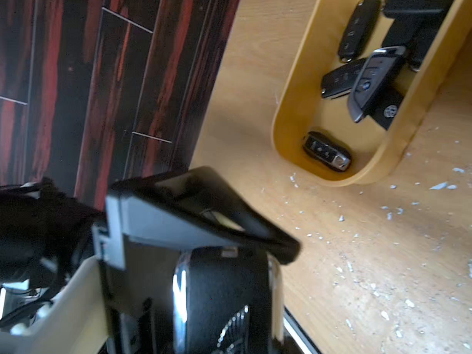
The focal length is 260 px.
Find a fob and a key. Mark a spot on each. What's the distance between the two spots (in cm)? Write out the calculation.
Fob: at (319, 145), depth ≈ 35.0 cm
Key: at (386, 60), depth ≈ 28.2 cm
Gap across the image ≈ 8.6 cm
Depth gap = 35.0 - 28.2 = 6.8 cm
Straight-line distance = √(gap across the image² + depth gap²) = √(8.6² + 6.8²) = 11.0 cm
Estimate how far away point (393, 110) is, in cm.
28.2
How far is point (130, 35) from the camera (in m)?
0.595
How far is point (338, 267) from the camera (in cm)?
33.4
